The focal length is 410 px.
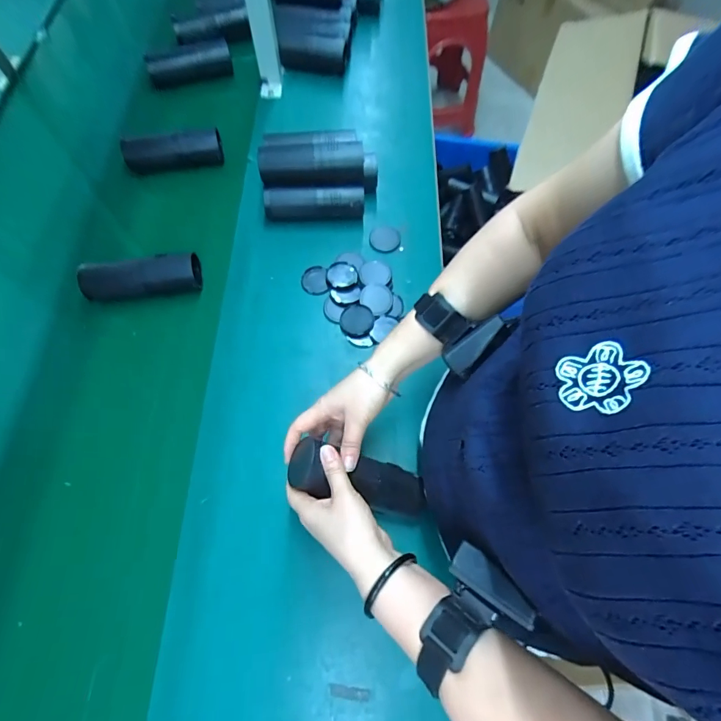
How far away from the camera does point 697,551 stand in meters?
0.137

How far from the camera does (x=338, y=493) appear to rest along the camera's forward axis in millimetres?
386

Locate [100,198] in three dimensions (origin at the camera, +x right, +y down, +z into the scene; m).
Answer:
(-0.694, -0.432, 1.088)

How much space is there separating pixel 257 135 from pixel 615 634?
1.100 m

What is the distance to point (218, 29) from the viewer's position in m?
0.983

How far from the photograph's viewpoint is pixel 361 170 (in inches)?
26.12

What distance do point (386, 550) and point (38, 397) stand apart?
1.794 feet

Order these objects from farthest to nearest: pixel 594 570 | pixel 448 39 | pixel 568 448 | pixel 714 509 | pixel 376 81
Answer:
pixel 448 39 > pixel 376 81 > pixel 568 448 > pixel 594 570 > pixel 714 509

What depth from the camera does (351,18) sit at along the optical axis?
997 millimetres

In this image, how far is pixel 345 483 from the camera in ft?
1.294

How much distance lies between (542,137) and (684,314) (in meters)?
1.118

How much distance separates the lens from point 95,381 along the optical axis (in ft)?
1.984

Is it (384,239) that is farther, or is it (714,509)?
(384,239)

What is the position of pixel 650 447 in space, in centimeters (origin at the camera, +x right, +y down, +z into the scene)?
(11.5, 3.4, 16.0)

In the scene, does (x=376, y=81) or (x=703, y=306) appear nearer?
(x=703, y=306)

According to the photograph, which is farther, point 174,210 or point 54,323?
point 174,210

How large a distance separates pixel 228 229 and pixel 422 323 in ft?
3.455

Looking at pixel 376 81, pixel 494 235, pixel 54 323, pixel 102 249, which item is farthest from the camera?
pixel 102 249

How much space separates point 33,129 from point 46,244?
309 mm

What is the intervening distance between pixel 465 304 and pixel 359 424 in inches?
6.38

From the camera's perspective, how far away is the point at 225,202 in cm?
118.1

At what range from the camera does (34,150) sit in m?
0.949

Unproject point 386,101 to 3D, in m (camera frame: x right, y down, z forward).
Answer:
(0.057, -0.568, 0.885)
